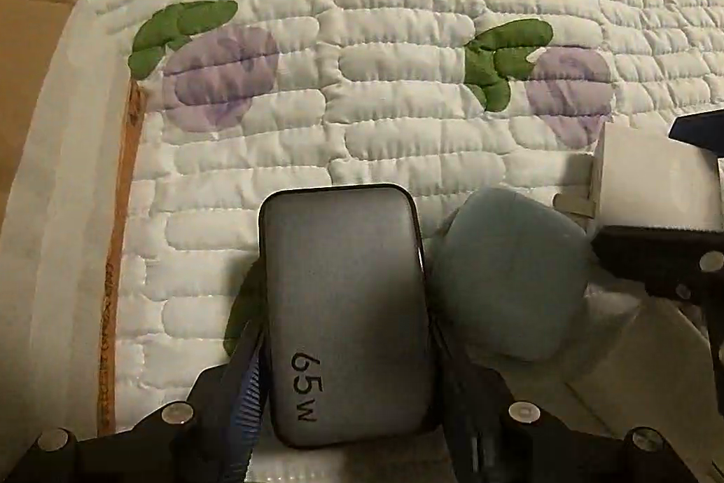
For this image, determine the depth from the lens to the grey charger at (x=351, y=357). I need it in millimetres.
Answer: Around 97 millimetres.
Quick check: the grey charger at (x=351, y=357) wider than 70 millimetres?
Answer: no
